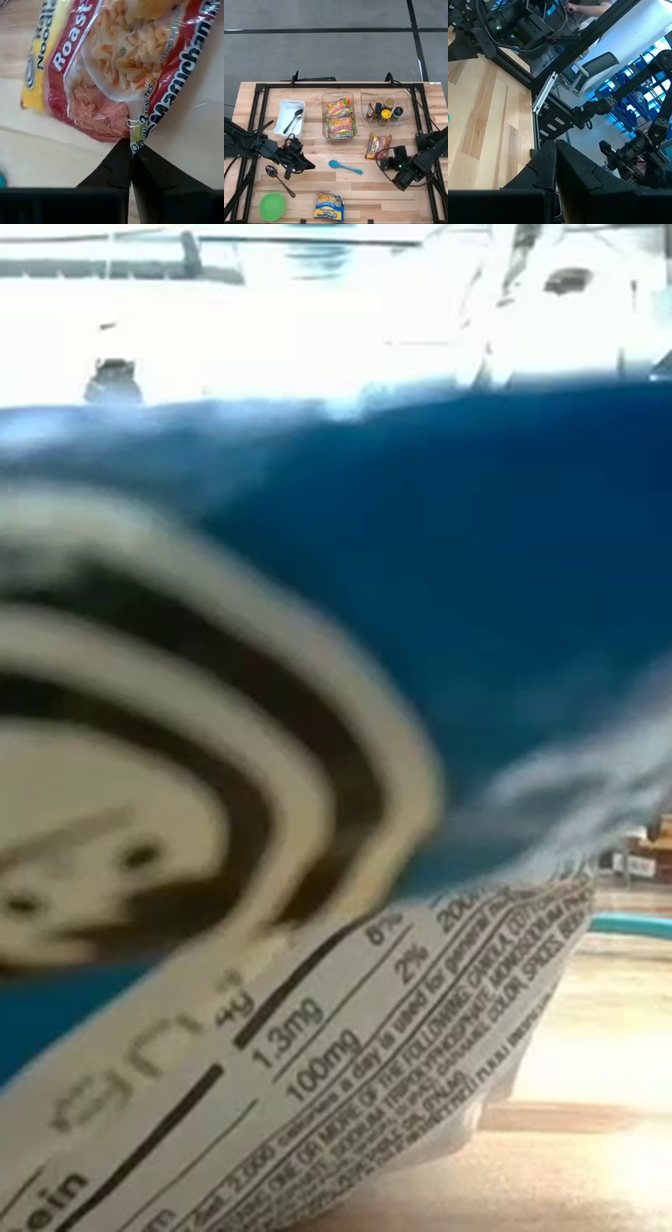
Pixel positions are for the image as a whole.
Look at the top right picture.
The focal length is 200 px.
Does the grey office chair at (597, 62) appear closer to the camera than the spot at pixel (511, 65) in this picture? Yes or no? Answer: No.
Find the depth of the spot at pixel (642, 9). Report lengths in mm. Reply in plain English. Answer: The distance from the camera to the spot at pixel (642, 9) is 3388 mm.
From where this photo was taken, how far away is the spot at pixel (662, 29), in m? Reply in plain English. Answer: Measured from the camera, the spot at pixel (662, 29) is 3.530 m away.
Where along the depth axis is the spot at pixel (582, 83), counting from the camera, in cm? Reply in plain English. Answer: The spot at pixel (582, 83) is at a depth of 285.0 cm.
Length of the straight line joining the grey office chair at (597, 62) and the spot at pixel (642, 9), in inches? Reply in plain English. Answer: In the real scene, the grey office chair at (597, 62) and the spot at pixel (642, 9) are separated by 54.3 in, point to point.
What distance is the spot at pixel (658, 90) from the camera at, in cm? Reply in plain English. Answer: In this image, the depth of the spot at pixel (658, 90) is roughly 455.0 cm.
